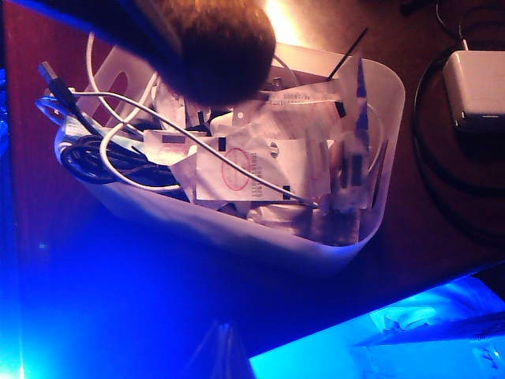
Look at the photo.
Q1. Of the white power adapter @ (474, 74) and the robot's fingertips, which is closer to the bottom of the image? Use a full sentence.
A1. The robot's fingertips are closer to the bottom edge than the white power adapter @ (474, 74).

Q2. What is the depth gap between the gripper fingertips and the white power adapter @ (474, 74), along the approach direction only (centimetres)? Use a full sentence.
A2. The forward offset of the white power adapter @ (474, 74) from the gripper's fingertips along the gripper's axis is 28.2cm.

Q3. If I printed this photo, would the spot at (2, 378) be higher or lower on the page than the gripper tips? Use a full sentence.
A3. The spot at (2, 378) is lower in the photo.

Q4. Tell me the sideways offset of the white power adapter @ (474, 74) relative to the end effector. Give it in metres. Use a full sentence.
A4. The off-center distance of the white power adapter @ (474, 74) from the gripper centerline is 0.205m to the right.

